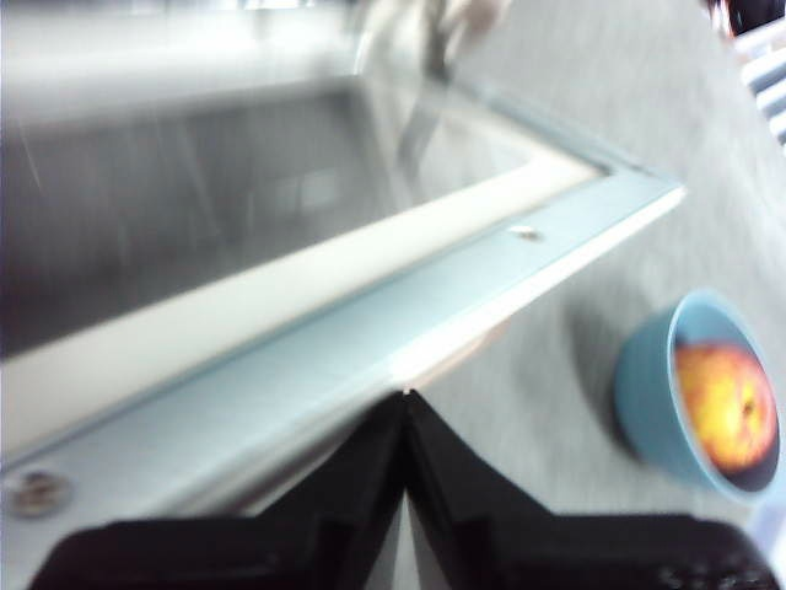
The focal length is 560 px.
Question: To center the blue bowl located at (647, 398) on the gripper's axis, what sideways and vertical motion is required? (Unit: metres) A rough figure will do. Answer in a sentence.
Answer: The in-plane displacement from the gripper axis to the blue bowl located at (647, 398) amounts to 0.14 metres to the right and 0.09 metres down.

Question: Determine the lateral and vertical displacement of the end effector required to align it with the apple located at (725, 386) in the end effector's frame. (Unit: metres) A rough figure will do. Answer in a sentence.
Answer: To center the apple located at (725, 386) on the tool axis, the gripper moves 0.19 metres to the right and 0.09 metres down.

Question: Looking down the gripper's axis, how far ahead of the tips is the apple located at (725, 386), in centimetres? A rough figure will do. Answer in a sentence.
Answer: The forward distance from the fingertips along the approach axis to the apple located at (725, 386) is 18 centimetres.

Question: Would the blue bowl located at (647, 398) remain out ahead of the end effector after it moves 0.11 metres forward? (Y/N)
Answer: Y

